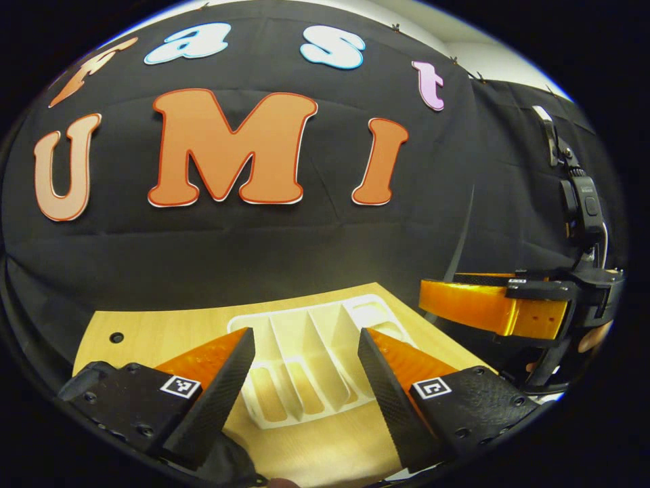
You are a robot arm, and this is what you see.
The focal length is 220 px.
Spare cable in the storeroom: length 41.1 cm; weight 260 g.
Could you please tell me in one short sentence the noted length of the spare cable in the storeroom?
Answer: The spare cable's noted length is 41.1 cm.
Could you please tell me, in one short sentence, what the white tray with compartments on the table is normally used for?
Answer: It is normally used for keeping small items such as cutlery sorted and organised.
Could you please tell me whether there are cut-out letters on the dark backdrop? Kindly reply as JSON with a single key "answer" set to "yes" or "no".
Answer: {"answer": "yes"}
If I'm looking through this camera, how far away is the counter @ (154, 332)? Use mm.
Answer: About 460 millimeters
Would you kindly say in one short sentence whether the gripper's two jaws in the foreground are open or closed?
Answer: The gripper's two jaws are open.
